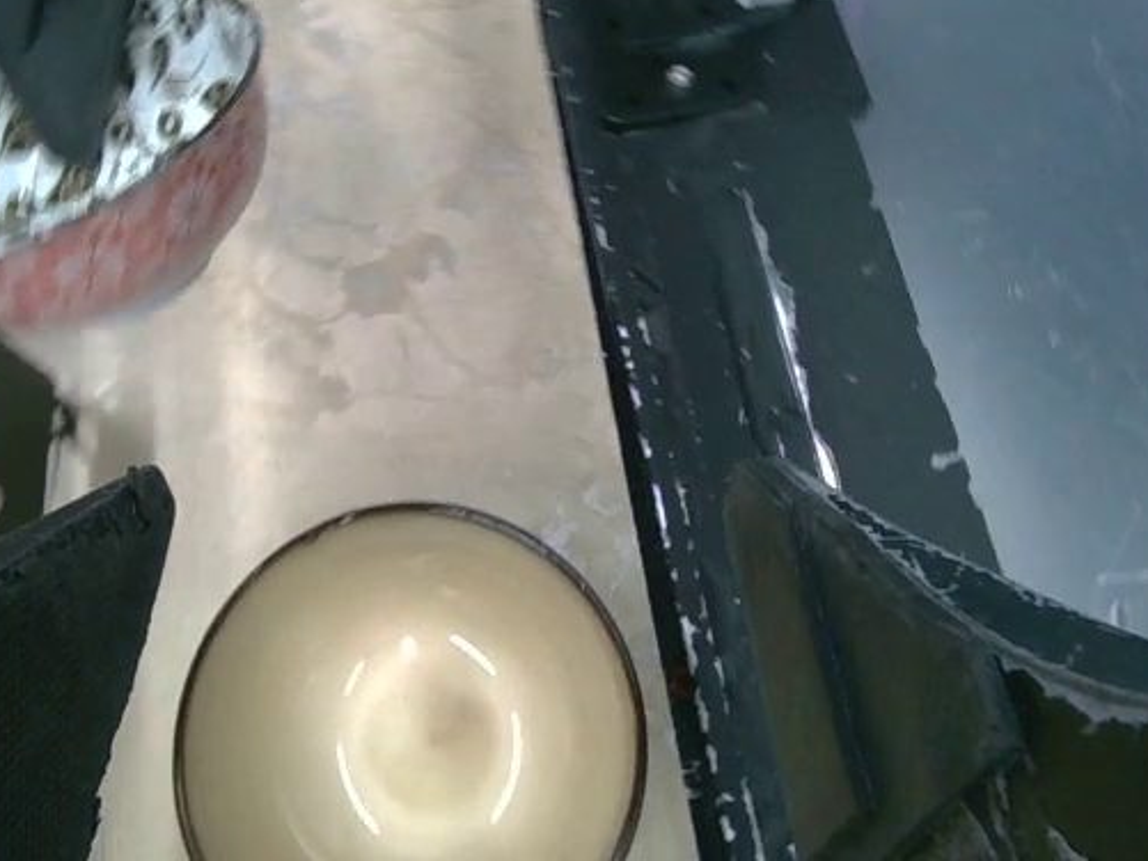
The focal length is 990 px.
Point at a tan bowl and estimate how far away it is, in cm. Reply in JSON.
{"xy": [411, 713], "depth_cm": 32.1}
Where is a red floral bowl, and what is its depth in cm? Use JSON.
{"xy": [26, 241], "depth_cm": 20.8}
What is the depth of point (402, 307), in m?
0.391
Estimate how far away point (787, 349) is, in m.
0.368
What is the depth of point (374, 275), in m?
0.398
